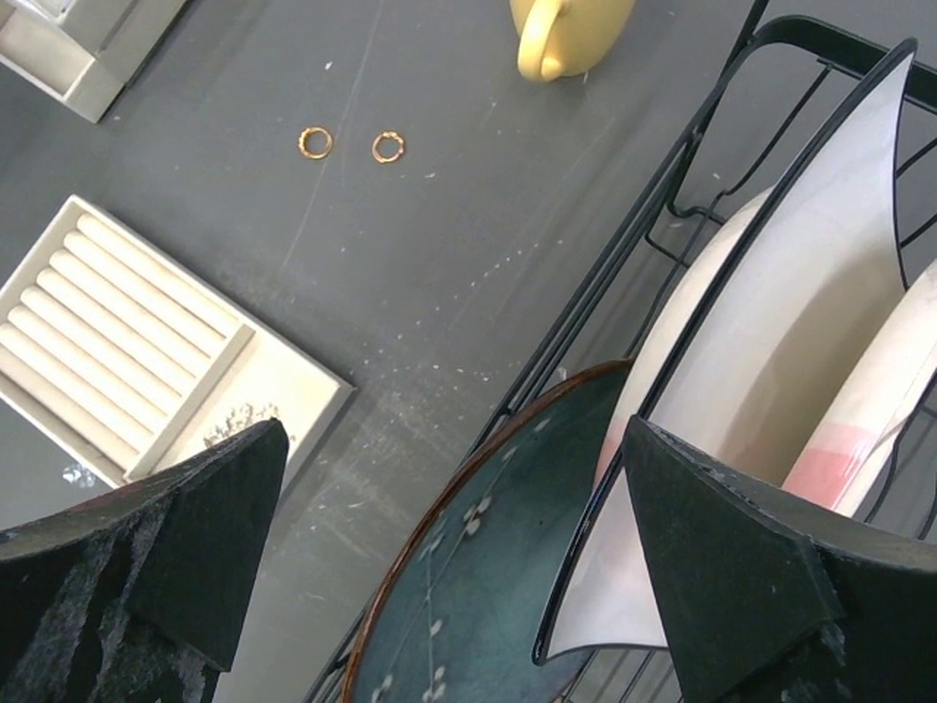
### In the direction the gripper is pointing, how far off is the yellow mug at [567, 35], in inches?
10.8 in

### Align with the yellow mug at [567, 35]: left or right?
right

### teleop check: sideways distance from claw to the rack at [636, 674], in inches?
4.0 in right

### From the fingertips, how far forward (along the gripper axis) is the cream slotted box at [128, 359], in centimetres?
16.0 cm

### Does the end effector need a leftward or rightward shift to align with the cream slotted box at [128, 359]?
left

